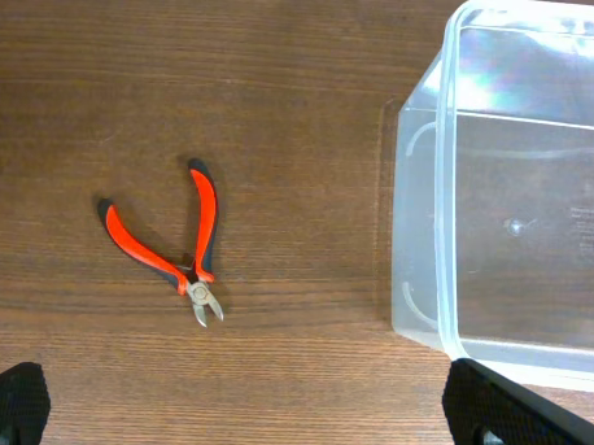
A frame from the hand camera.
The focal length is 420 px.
How far from the camera would you say the container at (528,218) is?
(A) 29.4 cm
(B) 14.3 cm

(A)

Find: distance between gripper tips and the orange pliers.
(A) 5.9 cm
(B) 18.4 cm
(C) 8.6 cm
(D) 12.6 cm

(B)

Which way, and how far, should the hand shift sideways to be centered on the container?
(A) 19.6 cm left
(B) 19.6 cm right

(B)

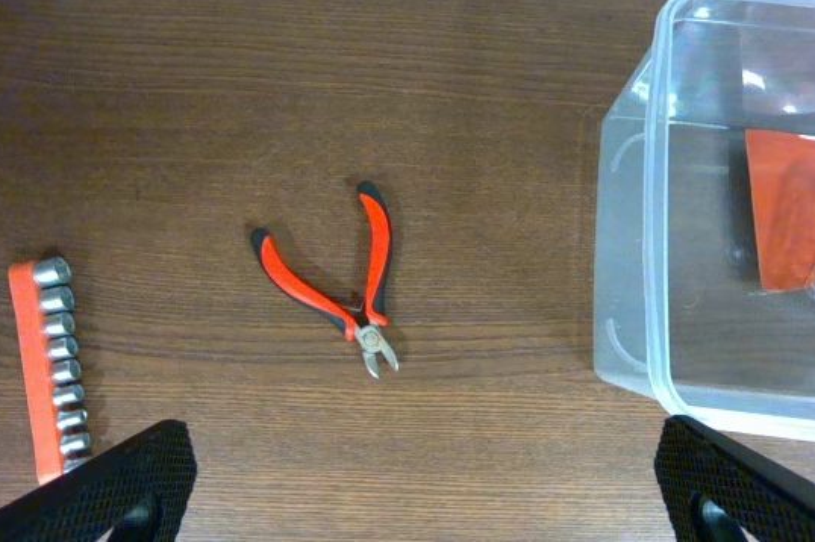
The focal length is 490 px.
How far from the camera would you say the orange scraper at (799,168) is?
(A) 19.7 cm
(B) 30.0 cm

(B)

Find: distance between gripper tips and the container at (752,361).
(A) 26.6 cm
(B) 46.2 cm

(A)

Which way, and how far, should the hand shift sideways to be centered on the orange scraper at (799,168)?
(A) 22.8 cm left
(B) 22.8 cm right

(B)

